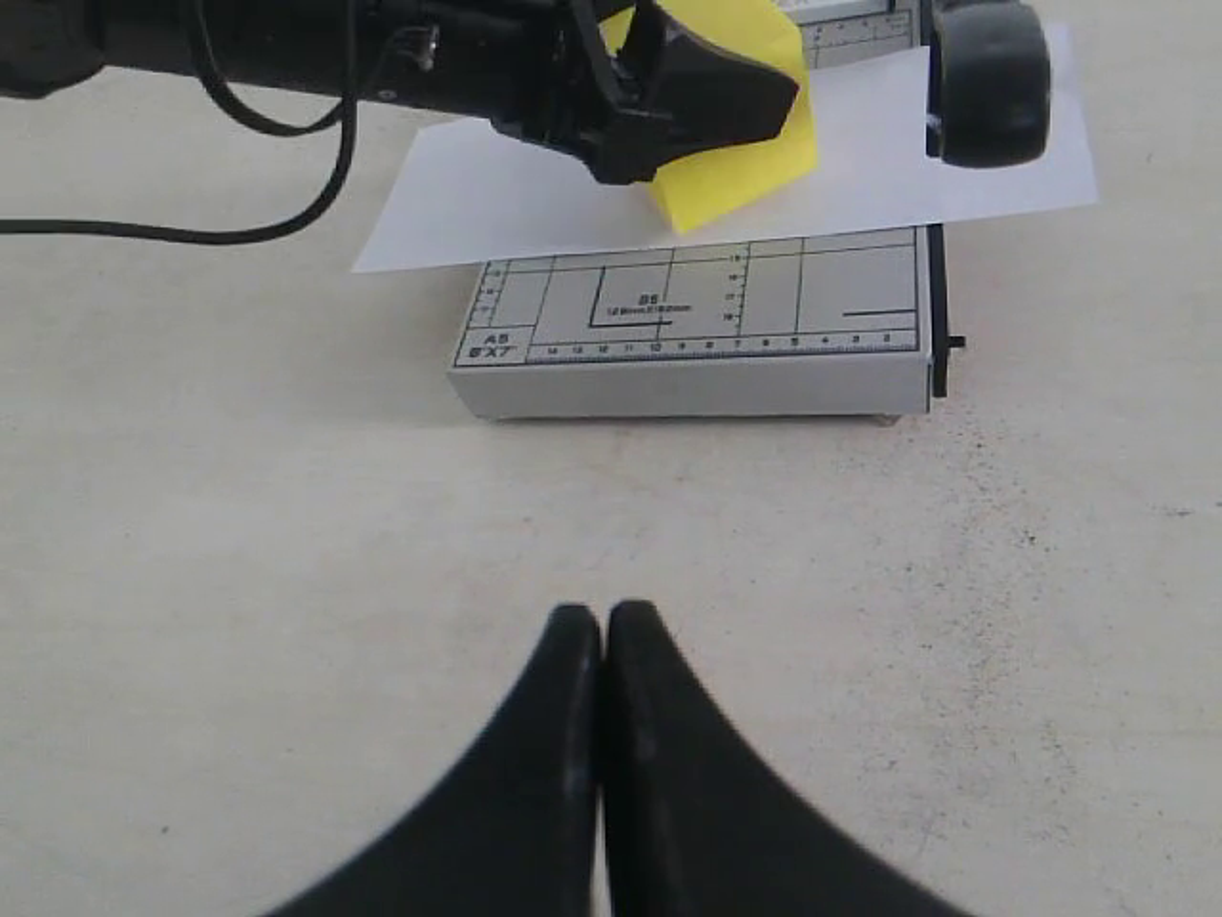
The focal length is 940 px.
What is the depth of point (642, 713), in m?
0.089
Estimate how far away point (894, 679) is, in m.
0.287
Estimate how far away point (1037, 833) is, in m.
0.253
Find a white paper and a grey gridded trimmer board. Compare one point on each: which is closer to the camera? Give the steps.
White paper: pixel (478, 195), depth ~ 42.8 cm
Grey gridded trimmer board: pixel (791, 325), depth ~ 33.2 cm
Comparison: 33.2 < 42.8
Closer to the camera: grey gridded trimmer board
